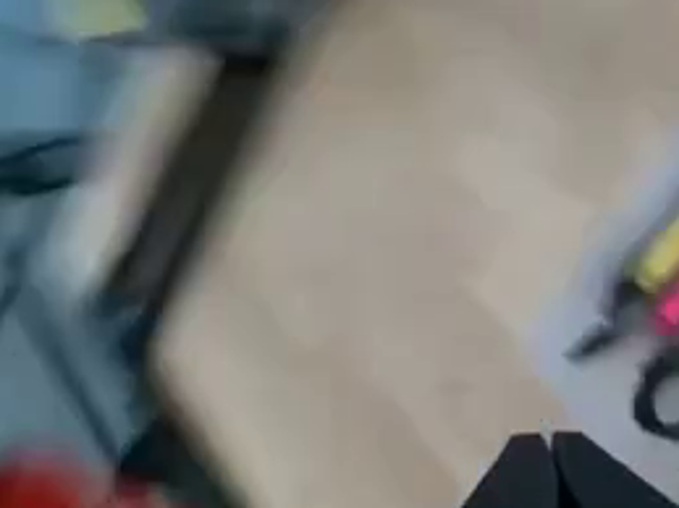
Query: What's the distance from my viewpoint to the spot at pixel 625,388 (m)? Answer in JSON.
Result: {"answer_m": 0.406}
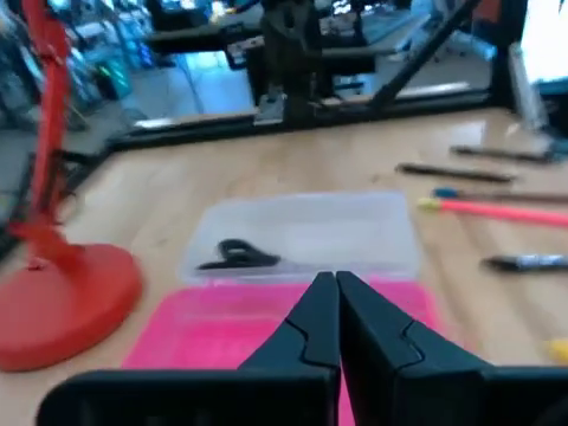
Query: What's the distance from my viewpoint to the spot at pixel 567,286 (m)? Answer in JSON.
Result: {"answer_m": 0.318}
